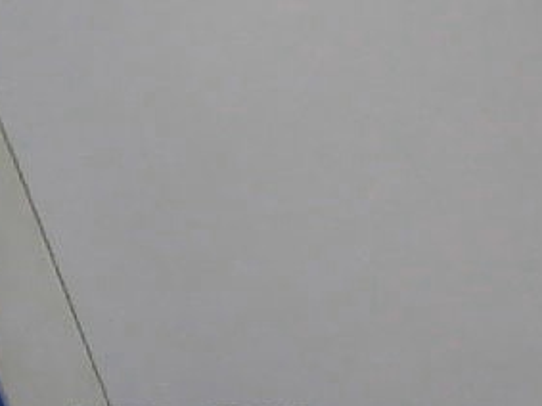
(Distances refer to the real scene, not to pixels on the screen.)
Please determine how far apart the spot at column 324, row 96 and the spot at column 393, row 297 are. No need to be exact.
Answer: Roughly 7 centimeters in a straight line.
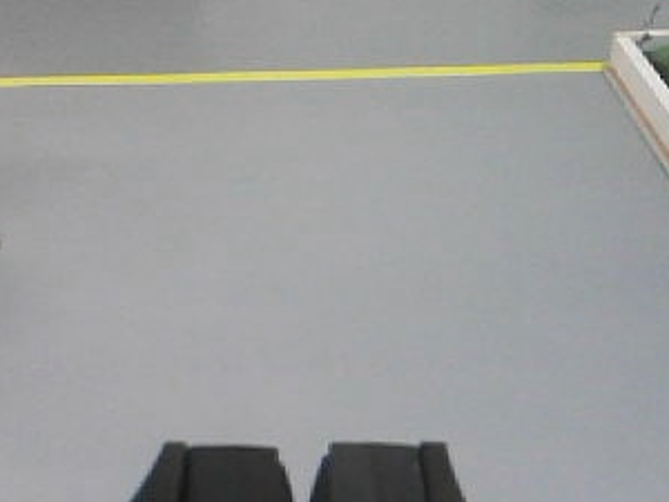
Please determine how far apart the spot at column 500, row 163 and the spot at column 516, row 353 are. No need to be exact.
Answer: Roughly 62 centimeters in a straight line.
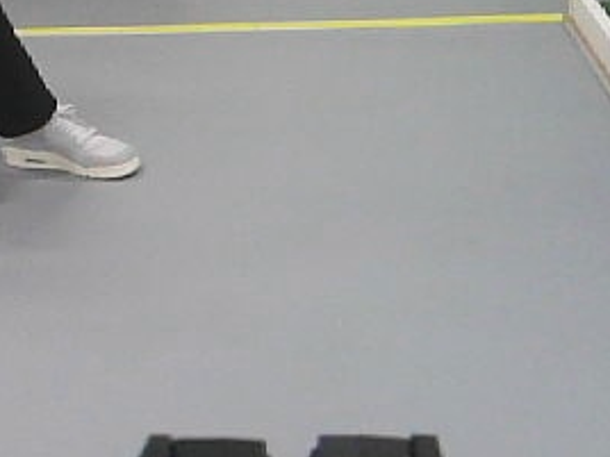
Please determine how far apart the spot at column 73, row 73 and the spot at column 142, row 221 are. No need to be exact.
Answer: Roughly 73 centimeters in a straight line.
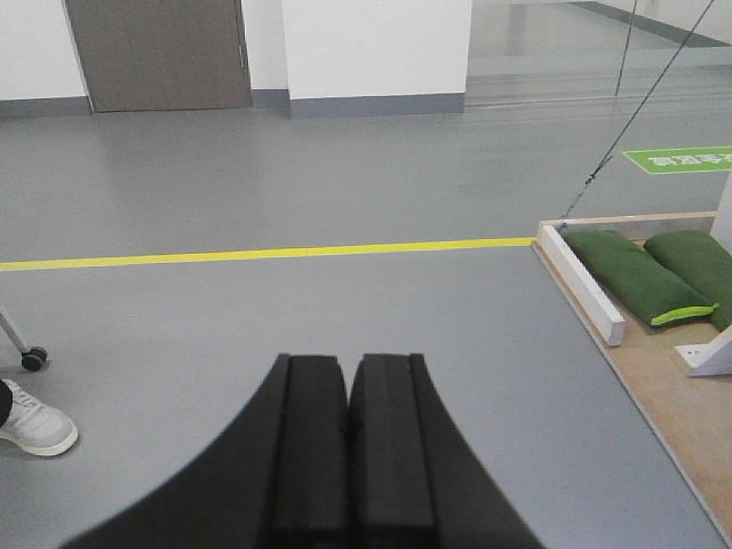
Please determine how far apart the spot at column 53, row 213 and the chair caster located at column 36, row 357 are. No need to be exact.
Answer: Roughly 96 centimeters in a straight line.
